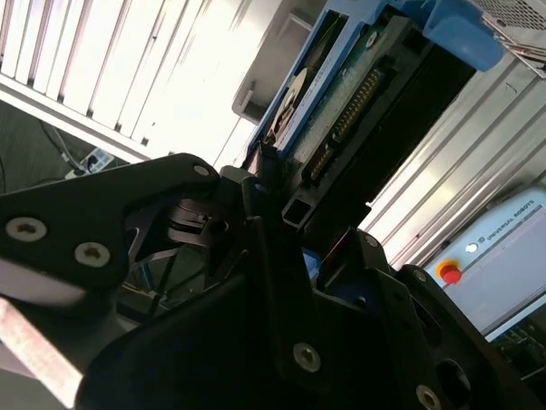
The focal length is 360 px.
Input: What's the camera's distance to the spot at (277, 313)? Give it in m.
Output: 0.071 metres
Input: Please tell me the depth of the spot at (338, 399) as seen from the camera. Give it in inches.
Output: 2.6 inches
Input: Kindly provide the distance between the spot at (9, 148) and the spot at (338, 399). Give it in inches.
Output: 68.6 inches
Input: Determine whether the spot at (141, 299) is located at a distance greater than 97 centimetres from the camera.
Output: yes
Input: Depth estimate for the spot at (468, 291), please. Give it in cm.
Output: 59.5 centimetres
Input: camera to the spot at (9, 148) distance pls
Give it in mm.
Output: 1419 millimetres
